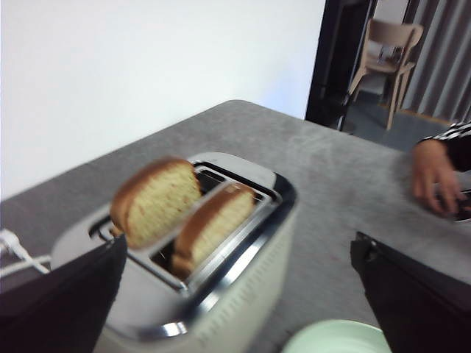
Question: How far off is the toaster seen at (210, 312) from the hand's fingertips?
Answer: I'd put it at 157 mm.

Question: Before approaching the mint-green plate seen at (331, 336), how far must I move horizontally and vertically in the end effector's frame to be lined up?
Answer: Move 114 mm to the right and 262 mm down.

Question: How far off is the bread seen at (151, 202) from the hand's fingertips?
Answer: I'd put it at 209 mm.

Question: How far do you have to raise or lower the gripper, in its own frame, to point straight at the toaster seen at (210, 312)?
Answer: For the arm to point straight at the toaster seen at (210, 312), its up/down shift in the tool frame is 122 mm down.

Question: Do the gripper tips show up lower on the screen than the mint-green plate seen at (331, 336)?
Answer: No.

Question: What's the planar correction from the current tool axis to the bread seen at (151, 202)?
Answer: Aligning the claw with the bread seen at (151, 202) in the gripper's frame takes 87 mm to the left and 65 mm down.

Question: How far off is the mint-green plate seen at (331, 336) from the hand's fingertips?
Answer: I'd put it at 354 mm.

